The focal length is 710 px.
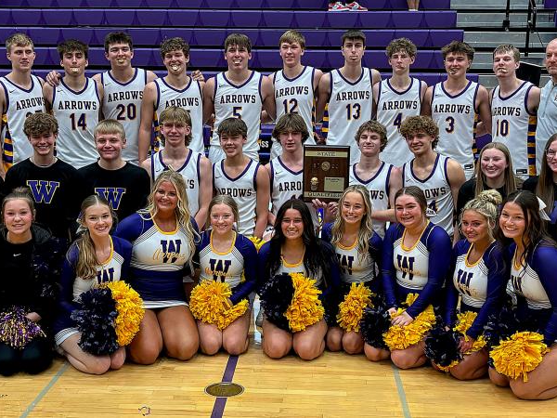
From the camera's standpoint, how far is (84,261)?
3573mm

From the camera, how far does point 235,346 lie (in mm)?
3782

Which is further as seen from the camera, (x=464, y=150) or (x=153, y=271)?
(x=464, y=150)

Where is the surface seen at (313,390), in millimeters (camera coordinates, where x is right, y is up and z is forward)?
(162, -847, 3323)

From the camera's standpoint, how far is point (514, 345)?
3218 millimetres

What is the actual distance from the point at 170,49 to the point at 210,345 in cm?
208

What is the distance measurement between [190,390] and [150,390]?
7.4 inches

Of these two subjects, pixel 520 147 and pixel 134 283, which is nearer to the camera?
pixel 134 283

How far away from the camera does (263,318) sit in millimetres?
4050

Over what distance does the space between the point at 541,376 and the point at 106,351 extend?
2043 millimetres

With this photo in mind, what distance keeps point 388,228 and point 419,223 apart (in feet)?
0.65

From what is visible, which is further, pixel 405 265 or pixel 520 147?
pixel 520 147

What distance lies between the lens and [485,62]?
9.02 m

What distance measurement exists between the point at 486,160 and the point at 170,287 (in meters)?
1.85

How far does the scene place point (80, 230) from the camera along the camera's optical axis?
3.91 meters

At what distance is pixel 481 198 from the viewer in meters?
3.55

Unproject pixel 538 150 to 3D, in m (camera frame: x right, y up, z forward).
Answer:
(1.67, 0.37, 4.62)

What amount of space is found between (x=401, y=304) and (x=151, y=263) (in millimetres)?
1340

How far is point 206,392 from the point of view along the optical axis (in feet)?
10.8

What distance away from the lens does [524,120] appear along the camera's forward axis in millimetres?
4752

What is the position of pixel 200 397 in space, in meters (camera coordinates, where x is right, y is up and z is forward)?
(-0.36, -0.86, 3.22)
